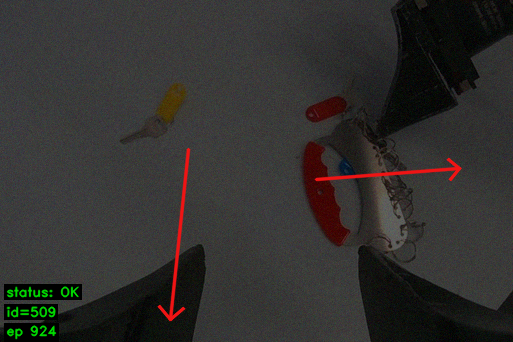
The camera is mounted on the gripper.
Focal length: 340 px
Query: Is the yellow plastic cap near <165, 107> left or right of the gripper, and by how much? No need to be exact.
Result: left: 13 cm
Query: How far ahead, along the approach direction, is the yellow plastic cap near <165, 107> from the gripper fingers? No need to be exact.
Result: 25 cm
